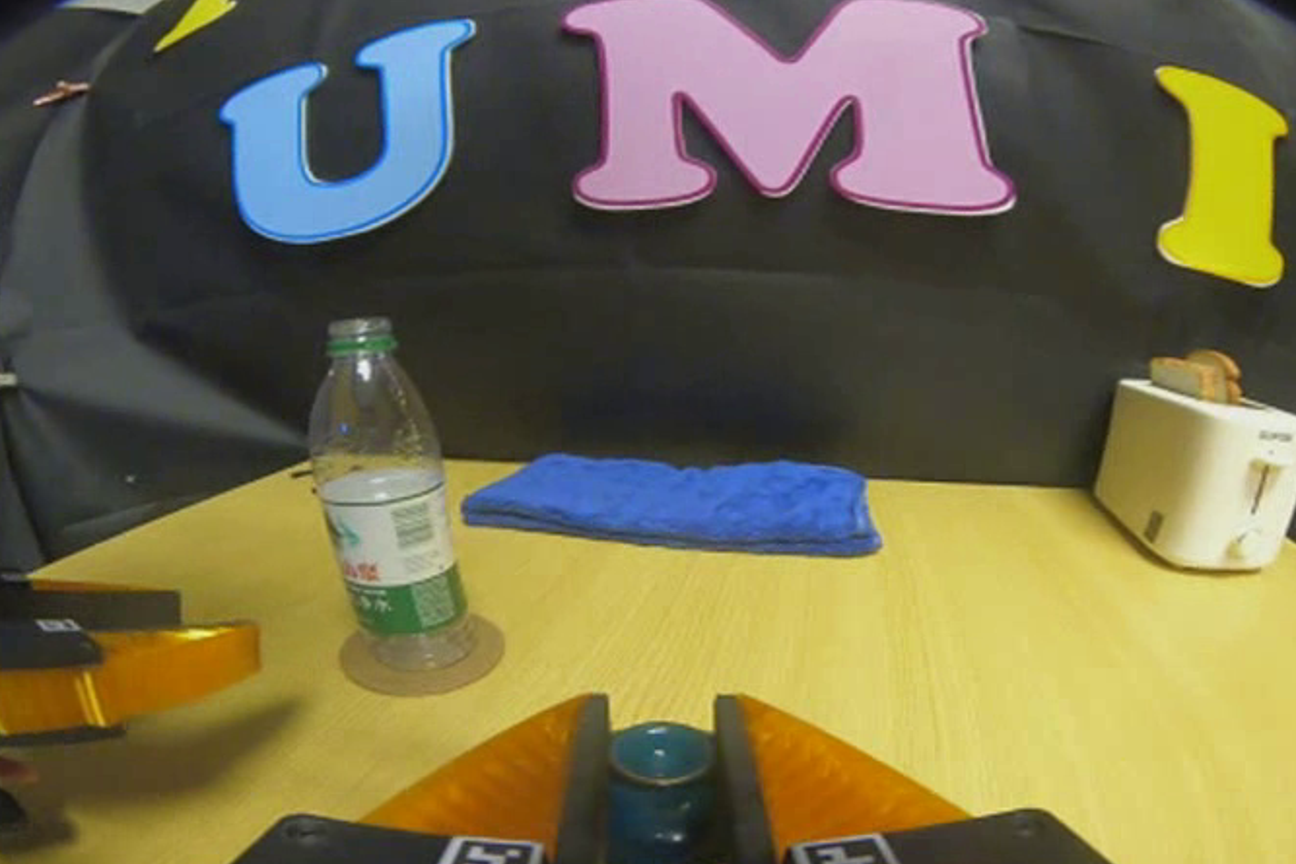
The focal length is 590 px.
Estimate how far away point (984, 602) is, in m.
0.347
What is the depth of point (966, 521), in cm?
47.4
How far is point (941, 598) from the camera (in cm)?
35.7
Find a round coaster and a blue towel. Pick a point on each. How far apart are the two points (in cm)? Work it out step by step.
Round coaster: pixel (399, 682), depth ~ 28.3 cm
Blue towel: pixel (780, 507), depth ~ 47.9 cm
Difference across the image ~ 26.4 cm
Depth difference = 47.9 - 28.3 = 19.6 cm
Straight-line distance = sqrt(difference across the image**2 + depth difference**2) = sqrt(26.4**2 + 19.6**2) = 32.9 cm
